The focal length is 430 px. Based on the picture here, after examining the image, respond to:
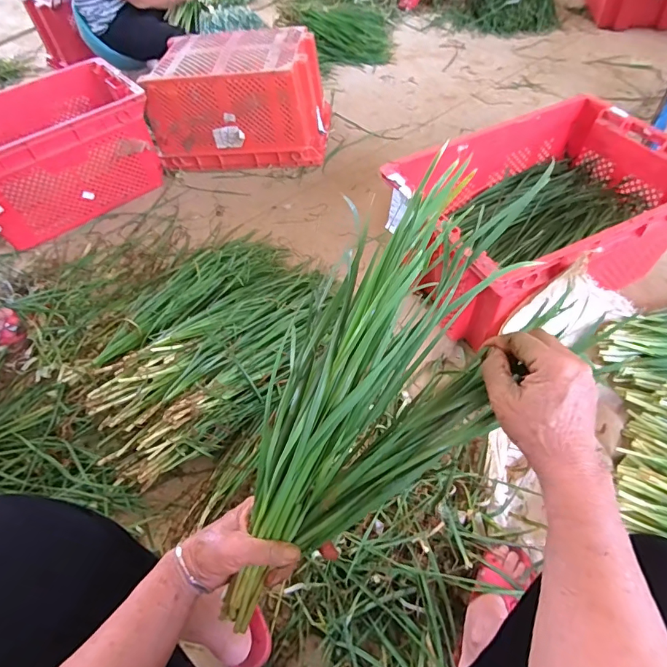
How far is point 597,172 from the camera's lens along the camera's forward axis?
1.11 metres

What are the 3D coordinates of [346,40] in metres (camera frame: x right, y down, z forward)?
(0.063, -1.472, 2.142)

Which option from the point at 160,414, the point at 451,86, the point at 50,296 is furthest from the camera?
the point at 451,86

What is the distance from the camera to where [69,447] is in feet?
3.05

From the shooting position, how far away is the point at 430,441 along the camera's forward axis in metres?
0.40

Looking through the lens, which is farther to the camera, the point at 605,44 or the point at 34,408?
the point at 605,44

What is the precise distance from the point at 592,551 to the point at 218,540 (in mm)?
314

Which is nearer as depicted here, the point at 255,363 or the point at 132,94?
the point at 255,363

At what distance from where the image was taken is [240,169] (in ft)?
5.26

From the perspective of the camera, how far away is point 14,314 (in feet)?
3.83

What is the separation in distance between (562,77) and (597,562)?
2.17 m

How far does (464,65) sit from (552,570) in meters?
2.25

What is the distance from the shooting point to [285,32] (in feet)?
4.99

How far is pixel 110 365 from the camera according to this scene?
998mm

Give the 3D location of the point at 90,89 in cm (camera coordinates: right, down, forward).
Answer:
(-94.7, -95.0, 166.4)

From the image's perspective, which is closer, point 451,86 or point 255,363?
point 255,363

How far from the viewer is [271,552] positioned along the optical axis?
0.40 m

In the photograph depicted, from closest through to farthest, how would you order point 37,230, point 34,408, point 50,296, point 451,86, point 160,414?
point 160,414 → point 34,408 → point 50,296 → point 37,230 → point 451,86

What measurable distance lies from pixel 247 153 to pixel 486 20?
1.60 metres

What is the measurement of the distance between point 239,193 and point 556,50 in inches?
66.62

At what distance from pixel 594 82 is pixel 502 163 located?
1.11 meters

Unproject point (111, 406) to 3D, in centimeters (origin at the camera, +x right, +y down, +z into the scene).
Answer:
(-49.3, 16.2, 94.8)

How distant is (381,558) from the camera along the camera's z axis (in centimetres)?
75.1
